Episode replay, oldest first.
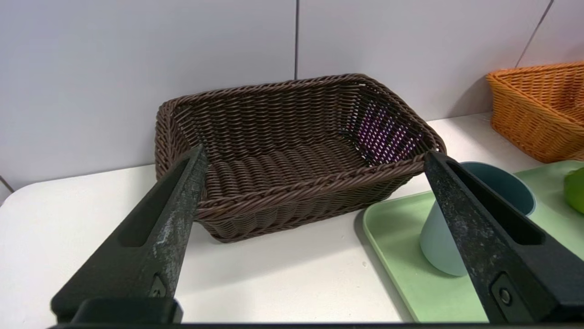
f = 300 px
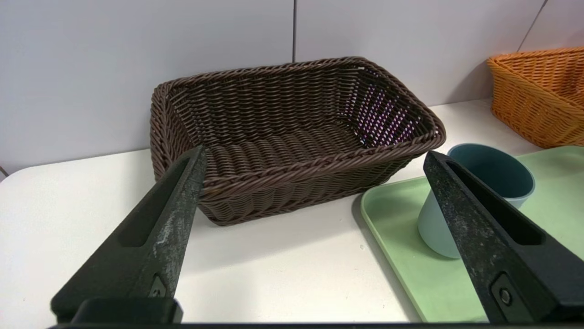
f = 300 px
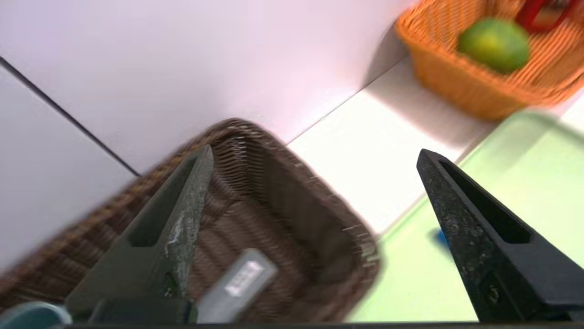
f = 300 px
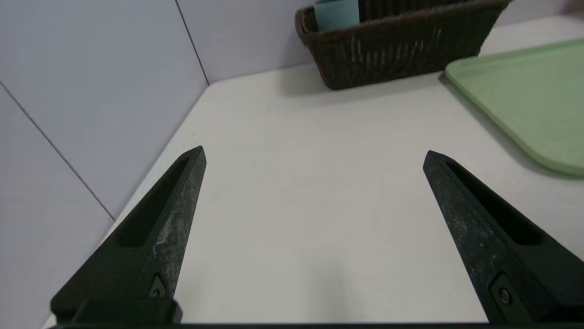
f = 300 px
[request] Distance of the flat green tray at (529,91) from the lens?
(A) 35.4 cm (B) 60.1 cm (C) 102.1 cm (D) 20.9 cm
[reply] A
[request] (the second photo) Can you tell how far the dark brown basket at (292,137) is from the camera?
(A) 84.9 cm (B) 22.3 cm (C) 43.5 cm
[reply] C
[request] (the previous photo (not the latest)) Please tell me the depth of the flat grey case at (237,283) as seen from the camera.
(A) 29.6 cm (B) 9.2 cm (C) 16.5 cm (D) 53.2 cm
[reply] A
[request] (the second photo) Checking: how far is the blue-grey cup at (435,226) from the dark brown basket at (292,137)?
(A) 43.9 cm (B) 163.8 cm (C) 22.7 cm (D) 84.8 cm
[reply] C
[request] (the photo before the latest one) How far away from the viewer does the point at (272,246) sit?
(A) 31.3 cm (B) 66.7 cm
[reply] A
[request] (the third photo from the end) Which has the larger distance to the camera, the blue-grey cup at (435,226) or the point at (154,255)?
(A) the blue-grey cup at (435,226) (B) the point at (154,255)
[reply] A
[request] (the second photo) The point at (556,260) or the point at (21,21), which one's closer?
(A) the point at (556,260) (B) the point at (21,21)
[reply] A
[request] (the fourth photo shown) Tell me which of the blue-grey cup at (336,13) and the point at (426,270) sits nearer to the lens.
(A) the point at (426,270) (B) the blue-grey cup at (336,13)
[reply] A
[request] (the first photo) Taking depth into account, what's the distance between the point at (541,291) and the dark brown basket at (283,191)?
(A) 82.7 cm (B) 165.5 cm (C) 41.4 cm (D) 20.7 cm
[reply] D
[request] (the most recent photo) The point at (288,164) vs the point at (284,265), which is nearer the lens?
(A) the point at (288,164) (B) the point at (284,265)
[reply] B
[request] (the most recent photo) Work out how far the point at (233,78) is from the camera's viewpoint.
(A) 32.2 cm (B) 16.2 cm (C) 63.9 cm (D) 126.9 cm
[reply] C
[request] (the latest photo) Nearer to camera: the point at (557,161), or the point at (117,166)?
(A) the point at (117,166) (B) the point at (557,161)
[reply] B
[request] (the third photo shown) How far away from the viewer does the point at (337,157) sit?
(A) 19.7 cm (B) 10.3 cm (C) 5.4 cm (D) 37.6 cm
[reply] D
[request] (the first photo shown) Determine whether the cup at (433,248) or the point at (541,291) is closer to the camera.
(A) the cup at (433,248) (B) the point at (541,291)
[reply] B
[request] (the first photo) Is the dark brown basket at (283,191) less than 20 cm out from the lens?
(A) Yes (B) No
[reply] B
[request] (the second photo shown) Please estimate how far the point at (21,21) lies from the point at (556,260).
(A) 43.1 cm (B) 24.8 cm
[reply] A
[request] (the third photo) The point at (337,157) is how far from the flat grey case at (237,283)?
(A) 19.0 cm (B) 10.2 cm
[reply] A
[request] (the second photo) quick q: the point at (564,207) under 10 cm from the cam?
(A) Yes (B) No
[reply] B
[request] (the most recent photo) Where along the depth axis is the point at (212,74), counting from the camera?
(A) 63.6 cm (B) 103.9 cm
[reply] A
